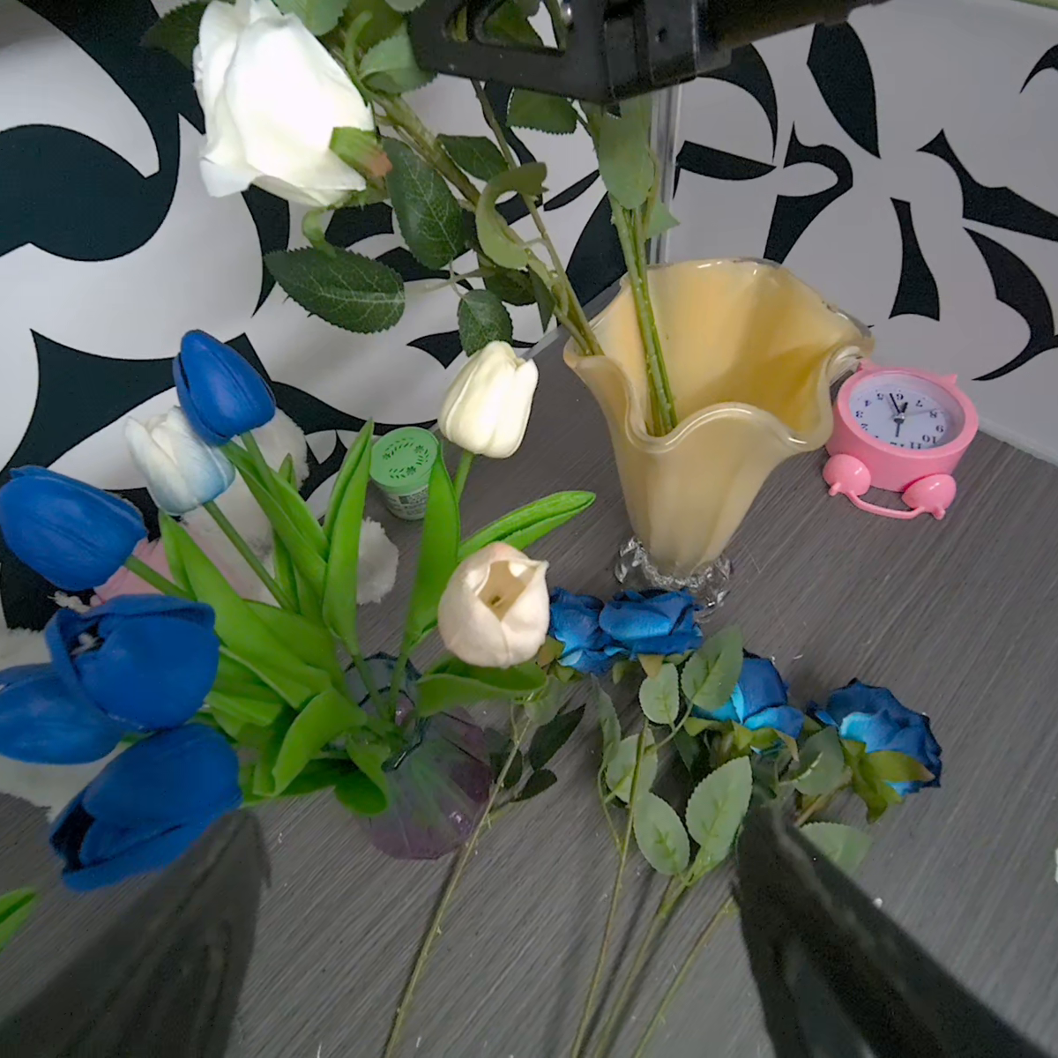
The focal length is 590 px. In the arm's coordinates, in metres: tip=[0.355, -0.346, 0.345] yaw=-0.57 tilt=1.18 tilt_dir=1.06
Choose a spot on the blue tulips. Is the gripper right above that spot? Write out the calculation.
Blue tulips: at (138, 659)
Going straight down, the gripper lands at: (571, 990)
Gap right in the picture ≈ -0.094 m
Gap up in the picture ≈ 0.048 m
Picture right, in the arm's axes = (cos(yaw), sin(yaw)) = (cos(-0.57), sin(-0.57)) = (0.842, -0.540)
Picture up, in the arm's axes = (-sin(yaw), cos(yaw)) = (0.540, 0.842)
Move = gap right * picture right + gap up * picture up = -0.094 * (0.842, -0.540) + 0.048 * (0.540, 0.842) = (-0.053, 0.091) m
Goal = tip + move = (0.355, -0.346) + (-0.053, 0.091) = (0.302, -0.255) m
Length of the move = sqrt((-0.053)^2 + 0.091^2) = 0.105 m
Lined up (within 0.02 m)? 0.105 >= 0.02, so no
